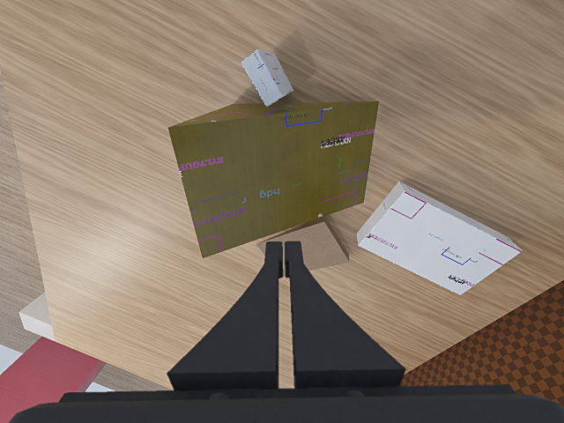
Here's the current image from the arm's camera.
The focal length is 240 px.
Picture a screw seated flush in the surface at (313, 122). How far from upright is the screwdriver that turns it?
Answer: approx. 39°
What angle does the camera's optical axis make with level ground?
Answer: approx. 58°
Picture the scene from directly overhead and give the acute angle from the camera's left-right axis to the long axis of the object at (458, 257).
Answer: approx. 24°
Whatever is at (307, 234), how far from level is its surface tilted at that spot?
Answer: approx. 8°
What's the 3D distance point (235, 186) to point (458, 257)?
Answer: approx. 28.5 cm
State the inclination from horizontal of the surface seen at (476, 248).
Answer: approx. 0°
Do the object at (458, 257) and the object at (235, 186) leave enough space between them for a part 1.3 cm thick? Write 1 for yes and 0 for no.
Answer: 1
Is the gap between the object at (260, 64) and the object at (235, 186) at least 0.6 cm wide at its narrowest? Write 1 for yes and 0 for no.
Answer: 0
